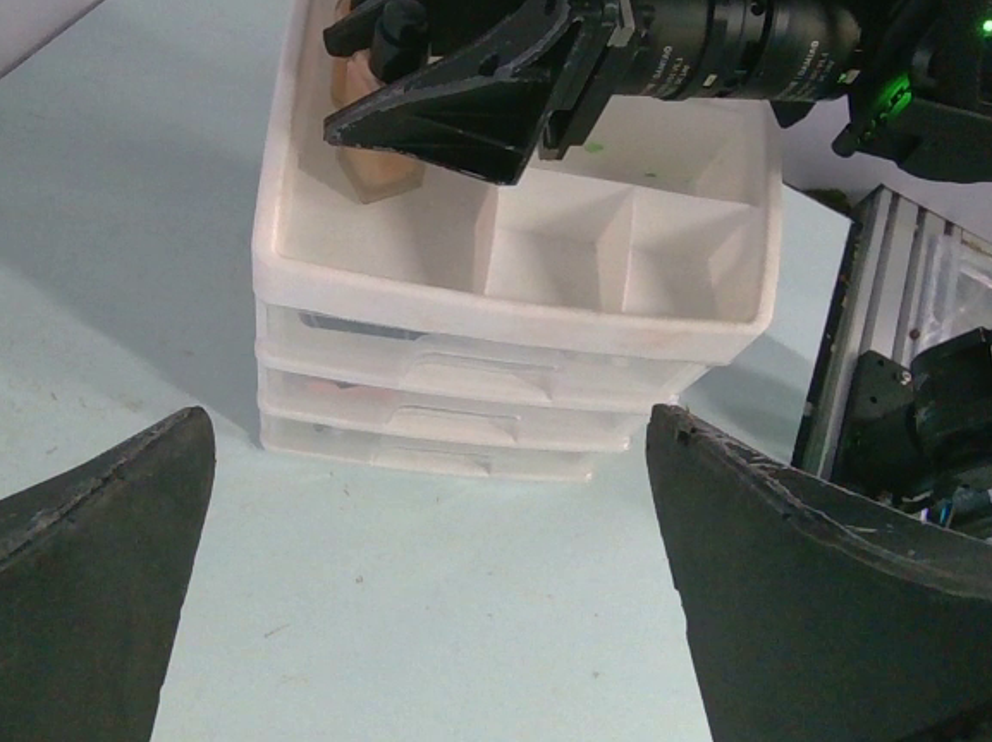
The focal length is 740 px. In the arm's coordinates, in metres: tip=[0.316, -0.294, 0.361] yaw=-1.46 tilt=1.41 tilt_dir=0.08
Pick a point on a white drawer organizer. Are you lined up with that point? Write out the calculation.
White drawer organizer: at (485, 316)
Going straight down, the gripper lands at: (332, 646)
Gap right in the image ≈ 0.047 m
Gap up in the image ≈ 0.106 m
Image right, in the arm's axes = (cos(yaw), sin(yaw)) = (cos(-1.46), sin(-1.46)) = (0.111, -0.994)
Image up, in the arm's axes = (-sin(yaw), cos(yaw)) = (0.994, 0.111)
Move = gap right × image right + gap up × image up = 0.047 × (0.111, -0.994) + 0.106 × (0.994, 0.111) = (0.111, -0.035) m
New position = tip + move = (0.316, -0.294) + (0.111, -0.035) = (0.427, -0.329) m
Length of the move = √(0.111² + (-0.035)²) = 0.116 m
Lined up (within 0.02 m)? 0.116 ≥ 0.02, so no
